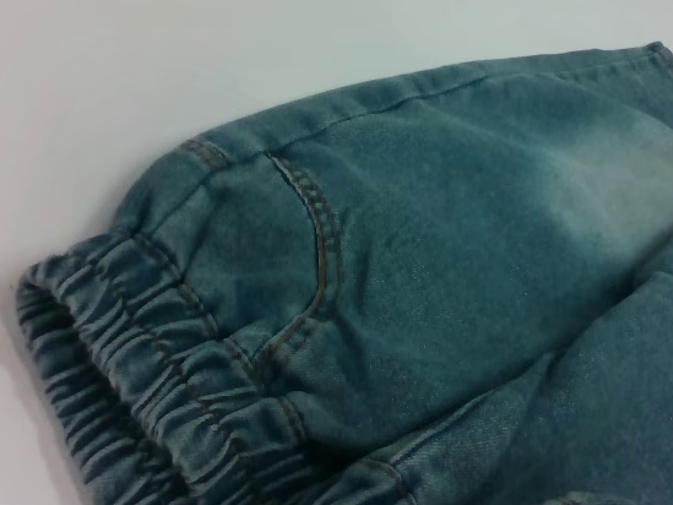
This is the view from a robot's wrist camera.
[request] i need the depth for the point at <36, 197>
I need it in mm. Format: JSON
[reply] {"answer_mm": 245}
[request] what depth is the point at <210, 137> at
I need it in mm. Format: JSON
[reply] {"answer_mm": 279}
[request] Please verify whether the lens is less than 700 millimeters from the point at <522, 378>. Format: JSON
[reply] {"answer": true}
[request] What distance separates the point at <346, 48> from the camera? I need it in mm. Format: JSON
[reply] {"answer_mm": 363}
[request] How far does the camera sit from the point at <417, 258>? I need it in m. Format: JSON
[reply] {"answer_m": 0.294}
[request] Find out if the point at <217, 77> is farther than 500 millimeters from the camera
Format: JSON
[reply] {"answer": false}
